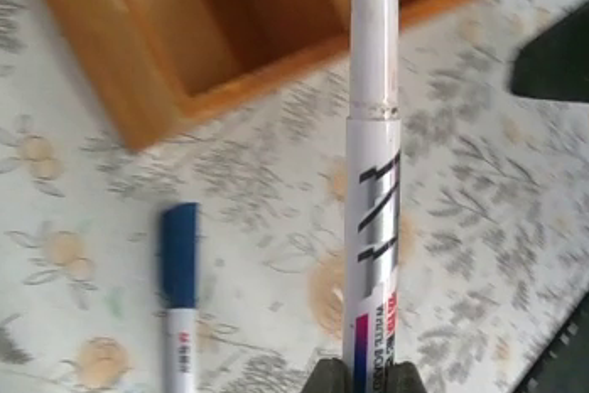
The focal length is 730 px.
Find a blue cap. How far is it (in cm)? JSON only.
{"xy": [178, 218], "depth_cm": 28.1}
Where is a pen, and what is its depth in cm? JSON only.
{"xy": [372, 125], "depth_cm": 12.5}
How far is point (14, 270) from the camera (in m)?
0.249
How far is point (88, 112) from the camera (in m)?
0.272
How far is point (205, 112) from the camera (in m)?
0.249
